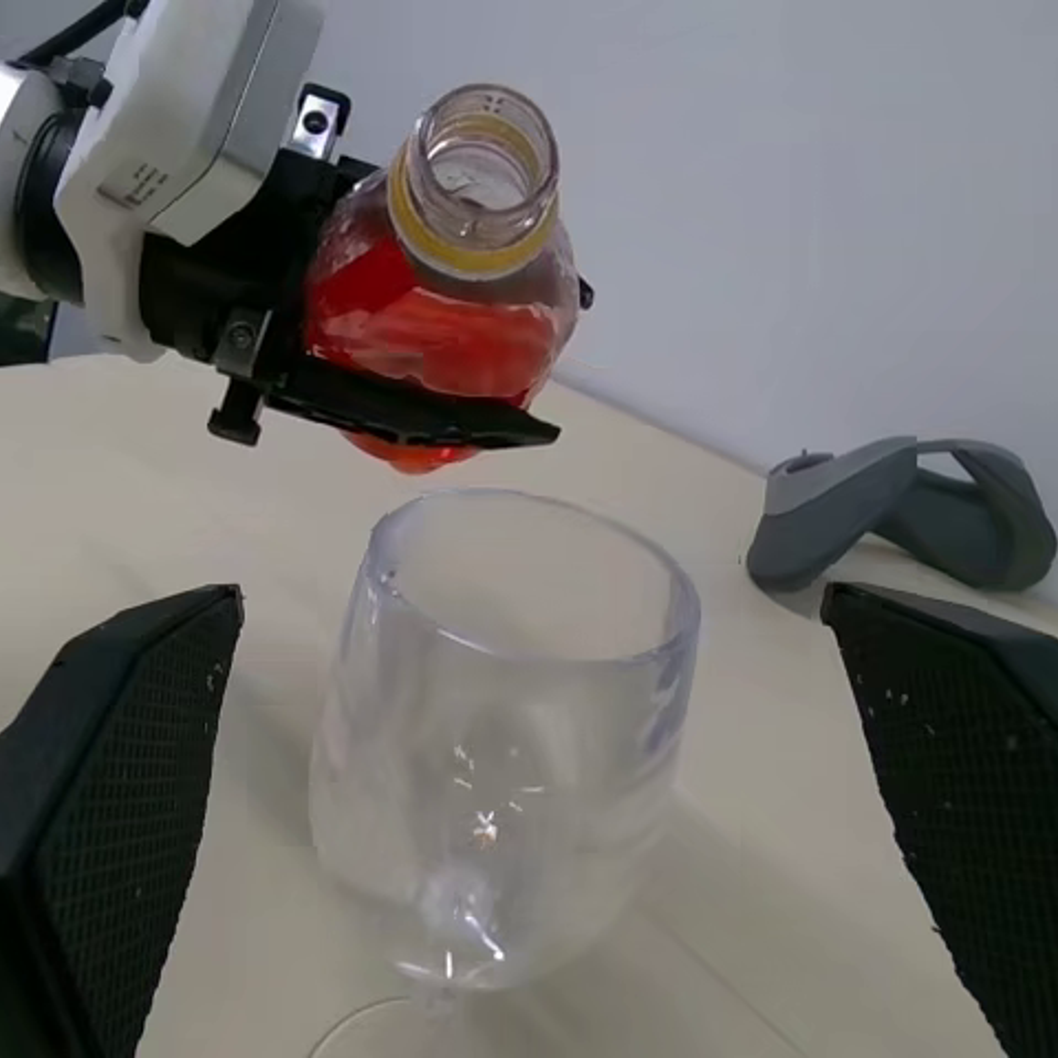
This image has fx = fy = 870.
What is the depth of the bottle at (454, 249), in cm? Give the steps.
Actual size ≈ 6.4 cm
Endpoints: (420, 384), (496, 87)
Size in the image = √((496 − 420)² + (384 − 87)²) = 307 px
Depth = focal length × actual size ÷ size in the image = 870 × 6.4 ÷ 307 = 18.1 cm
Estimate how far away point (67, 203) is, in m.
0.185
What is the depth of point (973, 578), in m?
0.560
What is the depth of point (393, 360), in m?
0.197
